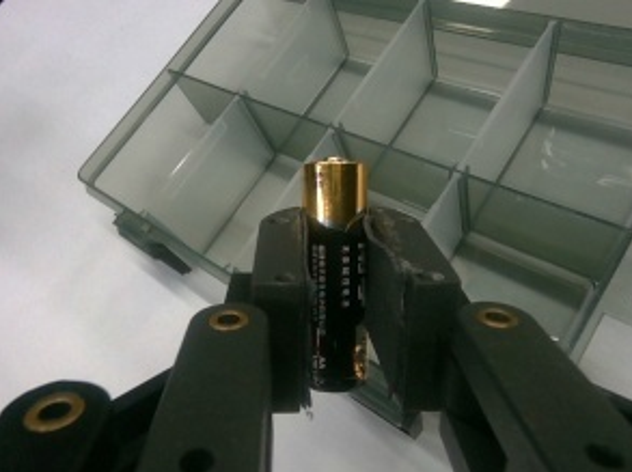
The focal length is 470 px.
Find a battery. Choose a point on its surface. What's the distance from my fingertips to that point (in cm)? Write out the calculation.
Where the fingertips would meet: pixel (338, 285), depth ≈ 11.2 cm
Battery: pixel (335, 203), depth ≈ 8.7 cm
Ahead = object depth - fingertip depth = 8.7 - 11.2 = -2.5 cm
Right of the fingertips ≈ -0.2 cm
Down from the fingertips ≈ -1.7 cm
Total distance = √(ahead² + right² + down²) = √((-2.5)² + (-0.2)² + (-1.7)²) = 3.0 cm
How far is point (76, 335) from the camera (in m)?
0.220
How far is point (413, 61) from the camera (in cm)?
18.8
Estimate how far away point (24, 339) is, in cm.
23.0
